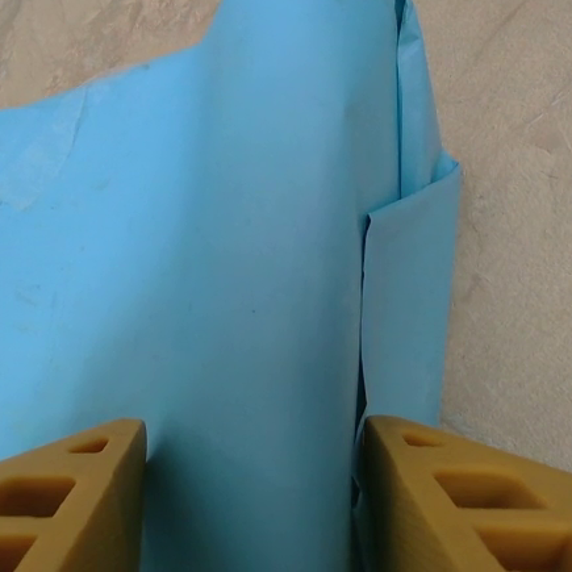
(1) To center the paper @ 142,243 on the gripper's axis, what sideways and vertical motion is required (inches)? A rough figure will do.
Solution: 1 in left, 1 in up.
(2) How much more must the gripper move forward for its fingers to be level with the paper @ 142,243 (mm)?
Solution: 33 mm.
